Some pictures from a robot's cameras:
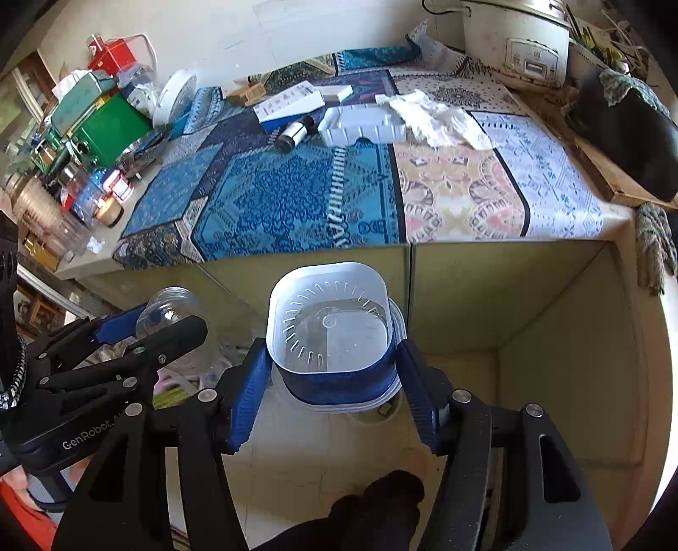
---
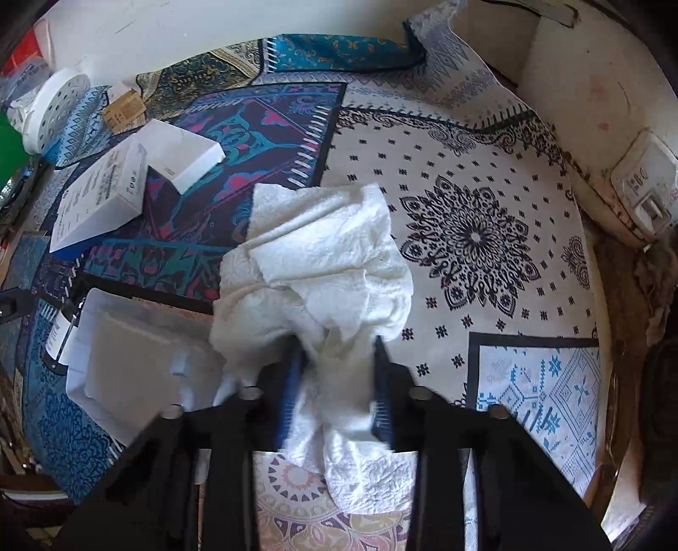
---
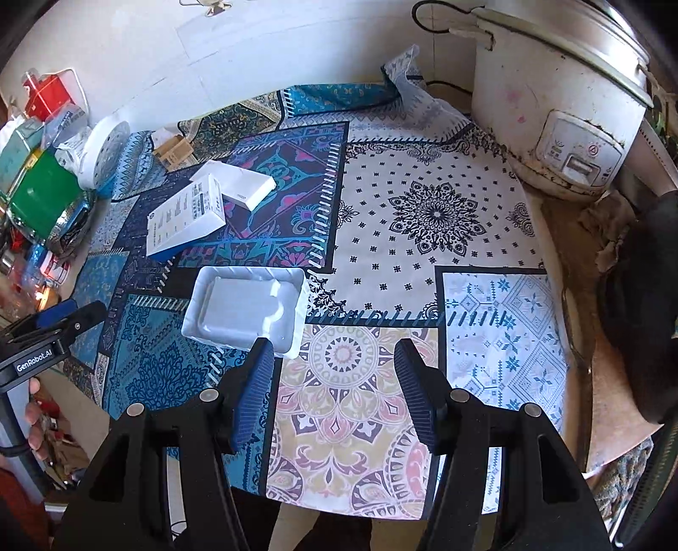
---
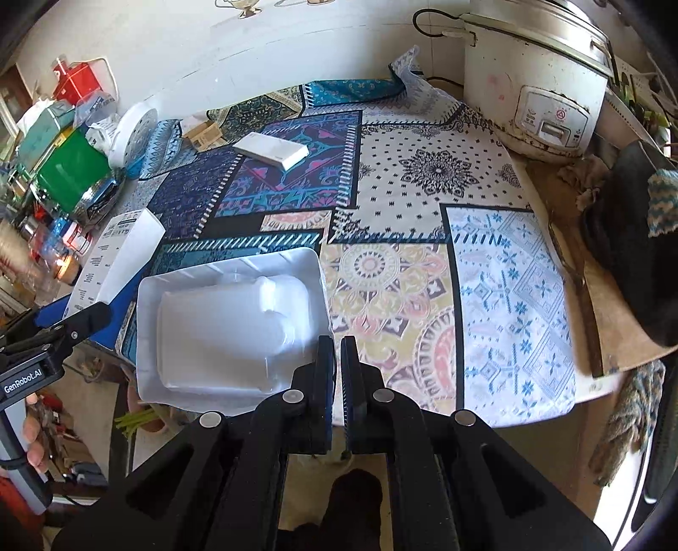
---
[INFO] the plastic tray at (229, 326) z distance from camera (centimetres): 10.7
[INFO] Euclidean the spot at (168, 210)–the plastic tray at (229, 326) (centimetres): 38.7
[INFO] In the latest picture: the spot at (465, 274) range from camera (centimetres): 22.1
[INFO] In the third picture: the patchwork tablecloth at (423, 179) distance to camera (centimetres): 27.7
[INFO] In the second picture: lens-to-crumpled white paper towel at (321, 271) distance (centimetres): 12.4
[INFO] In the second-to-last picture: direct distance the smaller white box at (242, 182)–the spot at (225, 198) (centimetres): 3.0
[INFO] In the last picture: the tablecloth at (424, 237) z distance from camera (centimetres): 25.0
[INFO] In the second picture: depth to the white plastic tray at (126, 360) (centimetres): 9.8
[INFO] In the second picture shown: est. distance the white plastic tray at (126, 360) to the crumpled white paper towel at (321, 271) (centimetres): 11.2
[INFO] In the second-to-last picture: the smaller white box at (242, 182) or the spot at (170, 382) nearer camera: spot at (170, 382)
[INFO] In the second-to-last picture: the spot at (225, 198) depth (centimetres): 31.0
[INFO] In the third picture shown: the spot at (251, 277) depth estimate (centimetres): 22.2
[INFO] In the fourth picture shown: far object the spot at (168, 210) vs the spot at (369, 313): spot at (168, 210)
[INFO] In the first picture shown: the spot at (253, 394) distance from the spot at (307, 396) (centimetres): 2.7
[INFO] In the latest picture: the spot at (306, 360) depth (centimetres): 10.9
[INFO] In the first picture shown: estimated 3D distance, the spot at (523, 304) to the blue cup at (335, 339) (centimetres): 49.6
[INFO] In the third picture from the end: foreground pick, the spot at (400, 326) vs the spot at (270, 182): spot at (400, 326)
